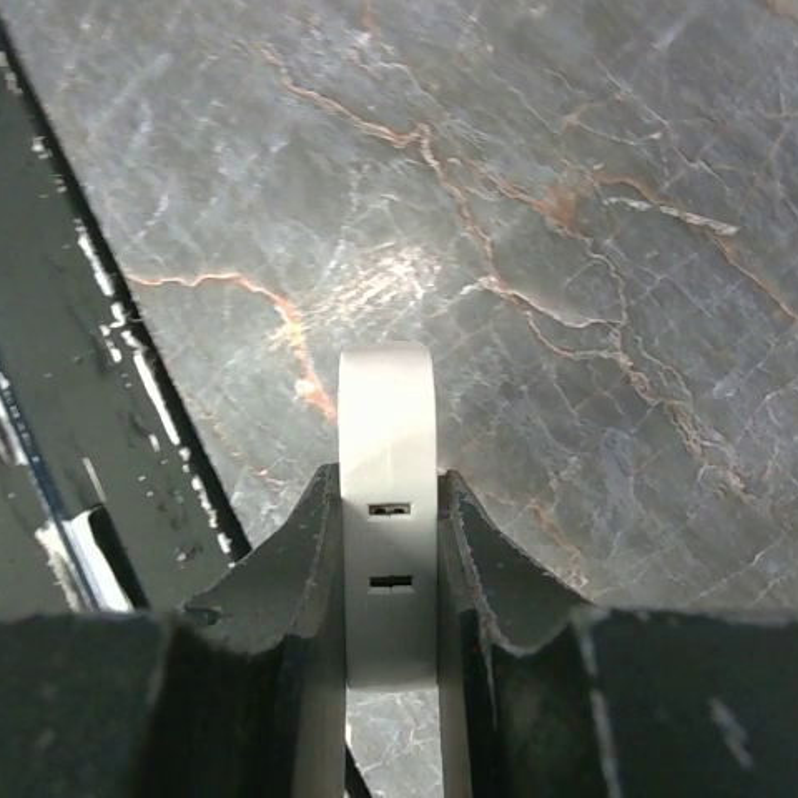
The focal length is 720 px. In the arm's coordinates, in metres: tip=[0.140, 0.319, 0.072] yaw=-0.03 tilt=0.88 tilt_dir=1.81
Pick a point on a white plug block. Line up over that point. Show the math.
White plug block: pixel (384, 373)
Going straight down, the gripper lands at: (466, 448)
Offset right in the picture ≈ 0.006 m, after correcting for the viewing angle (in raw pixels, the point is left of the landing spot)
Offset up in the picture ≈ 0.023 m
Picture right, in the arm's axes = (cos(yaw), sin(yaw)) = (cos(-0.03), sin(-0.03)) = (1.000, -0.030)
Picture up, in the arm's axes = (-sin(yaw), cos(yaw)) = (0.030, 1.000)
Move = offset right * picture right + offset up * picture up = 0.006 * (1.000, -0.030) + 0.023 * (0.030, 1.000) = (0.007, 0.023) m
Target = tip + move = (0.140, 0.319) + (0.007, 0.023) = (0.147, 0.342) m
Distance to move = sqrt(0.007^2 + 0.023^2) = 0.024 m
Lined up already (within 0.02 m)? 0.024 >= 0.02, so no
